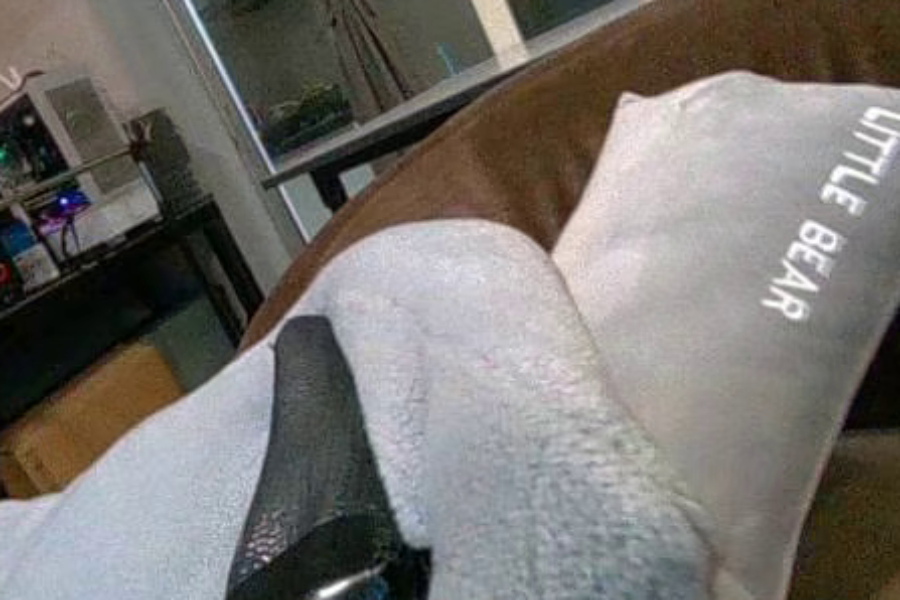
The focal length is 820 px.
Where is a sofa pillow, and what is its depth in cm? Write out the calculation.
Position in the image: (747, 238)
Endpoints: (581, 201), (877, 343)
Span in pixels = sqrt((877 - 581)^2 + (343 - 201)^2) = 328 px
True span: about 21.3 cm
Distance = focal length * true span / span in pixels = 820 * 21.3 / 328 = 53.2 cm
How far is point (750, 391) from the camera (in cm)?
45.7
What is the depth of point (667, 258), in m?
0.51
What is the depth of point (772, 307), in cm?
47.1
